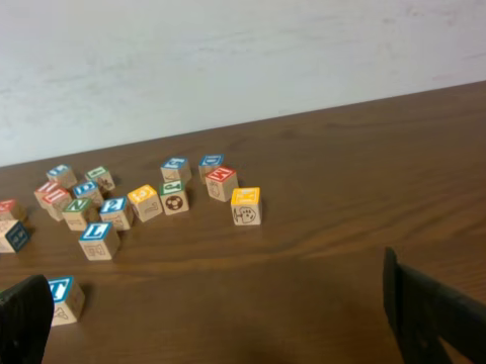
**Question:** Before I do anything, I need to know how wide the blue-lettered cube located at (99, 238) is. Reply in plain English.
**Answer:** It's about 4.2 cm across.

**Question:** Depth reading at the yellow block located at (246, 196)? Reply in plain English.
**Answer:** 36.3 cm.

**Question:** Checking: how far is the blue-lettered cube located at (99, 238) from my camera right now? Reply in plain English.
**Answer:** The depth is 35.0 cm.

